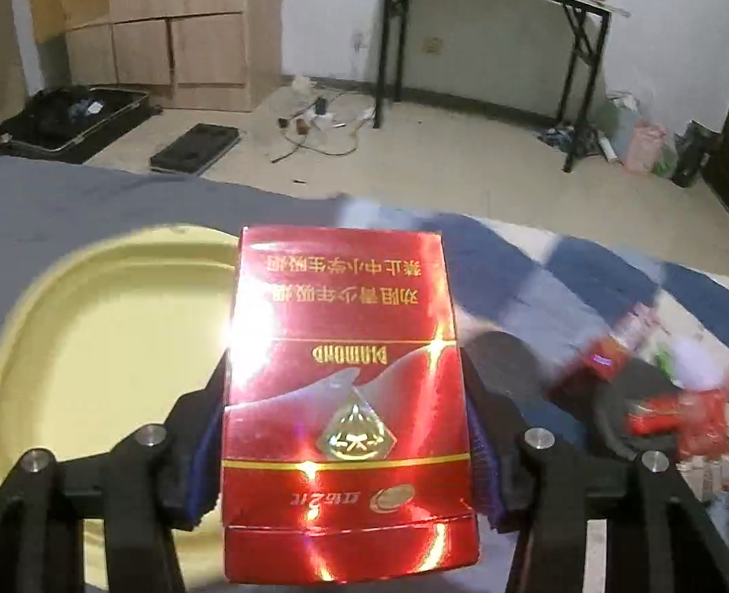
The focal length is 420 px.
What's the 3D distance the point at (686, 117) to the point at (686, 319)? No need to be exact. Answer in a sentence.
Measured point to point, the point at (686, 117) and the point at (686, 319) are 202 cm apart.
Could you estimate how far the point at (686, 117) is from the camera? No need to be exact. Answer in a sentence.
The point at (686, 117) appears at a camera distance of 151 cm.
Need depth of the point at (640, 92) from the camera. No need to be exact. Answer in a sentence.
Relative to the camera, the point at (640, 92) sits at a depth of 151 cm.
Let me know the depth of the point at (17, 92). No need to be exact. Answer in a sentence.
From the viewpoint of this photo, the point at (17, 92) is 129 cm away.
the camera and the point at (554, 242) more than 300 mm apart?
yes
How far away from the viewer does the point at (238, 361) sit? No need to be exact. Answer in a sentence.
The point at (238, 361) is at a depth of 9 cm.
